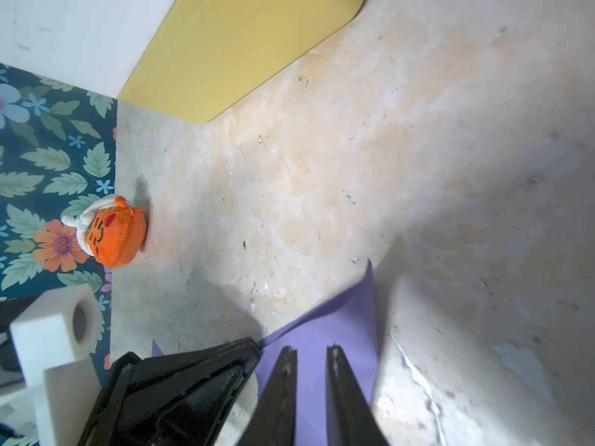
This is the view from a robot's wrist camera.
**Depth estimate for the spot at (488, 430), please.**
0.096 m.

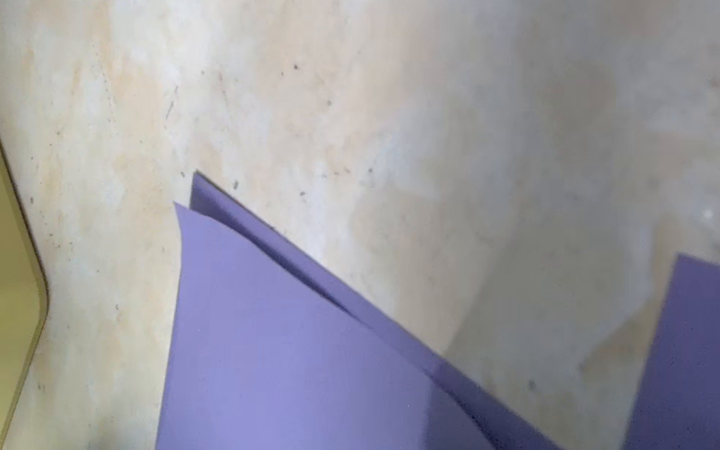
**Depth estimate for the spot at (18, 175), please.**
0.281 m.

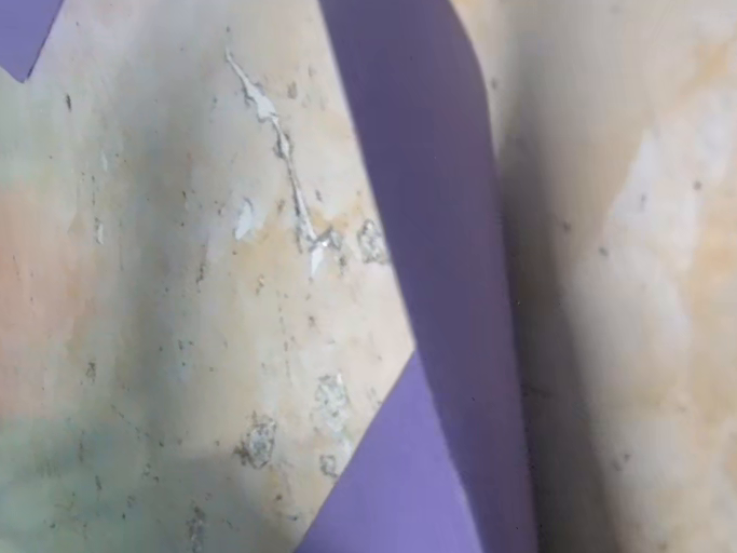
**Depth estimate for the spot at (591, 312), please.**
0.087 m.

